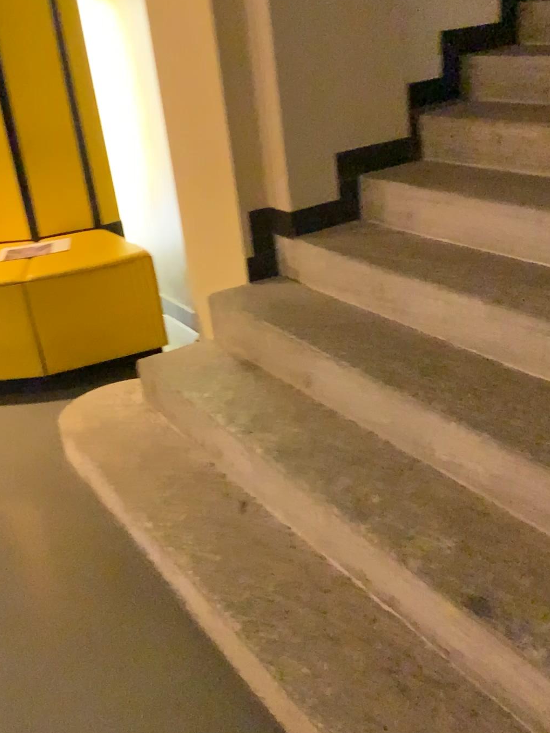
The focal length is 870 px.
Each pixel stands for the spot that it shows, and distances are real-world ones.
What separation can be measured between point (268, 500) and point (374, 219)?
3.93 feet

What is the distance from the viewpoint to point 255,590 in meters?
2.01

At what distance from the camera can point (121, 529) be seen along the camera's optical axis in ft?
8.27

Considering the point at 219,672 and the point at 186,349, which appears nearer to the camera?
the point at 219,672

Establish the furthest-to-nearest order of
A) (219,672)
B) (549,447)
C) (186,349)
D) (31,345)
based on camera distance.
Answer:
(31,345), (186,349), (219,672), (549,447)

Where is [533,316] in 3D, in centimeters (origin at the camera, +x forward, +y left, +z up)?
(212, -63, 12)

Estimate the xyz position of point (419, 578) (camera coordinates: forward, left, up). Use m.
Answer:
(1.75, -0.29, -0.42)

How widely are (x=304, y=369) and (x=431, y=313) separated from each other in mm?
402

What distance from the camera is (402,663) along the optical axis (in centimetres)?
173

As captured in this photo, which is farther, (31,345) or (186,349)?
(31,345)

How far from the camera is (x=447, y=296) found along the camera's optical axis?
2.37 meters

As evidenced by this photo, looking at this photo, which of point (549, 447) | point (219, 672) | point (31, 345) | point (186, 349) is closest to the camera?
point (549, 447)

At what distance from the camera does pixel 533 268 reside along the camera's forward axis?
94.7 inches

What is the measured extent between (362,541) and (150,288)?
6.51ft

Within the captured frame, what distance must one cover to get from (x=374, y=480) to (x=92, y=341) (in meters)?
1.81

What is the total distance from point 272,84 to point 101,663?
1852mm

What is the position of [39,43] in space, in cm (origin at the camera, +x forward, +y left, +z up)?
(368, 101, 138)

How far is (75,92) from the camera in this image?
3800mm

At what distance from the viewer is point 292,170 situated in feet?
9.71

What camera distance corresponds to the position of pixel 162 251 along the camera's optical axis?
3.90 m

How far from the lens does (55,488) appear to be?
9.28 ft

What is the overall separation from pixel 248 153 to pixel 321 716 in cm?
193
